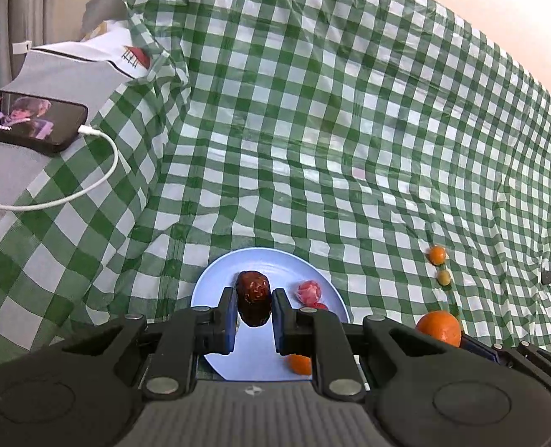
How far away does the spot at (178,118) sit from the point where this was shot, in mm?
Approximately 543 millimetres

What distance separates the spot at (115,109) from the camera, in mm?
Approximately 330 millimetres

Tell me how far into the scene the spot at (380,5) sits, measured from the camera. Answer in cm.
Approximately 51.3 centimetres

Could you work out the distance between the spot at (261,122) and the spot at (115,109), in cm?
Approximately 33.1 centimetres

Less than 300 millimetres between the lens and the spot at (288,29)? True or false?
False

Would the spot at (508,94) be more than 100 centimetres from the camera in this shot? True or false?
False

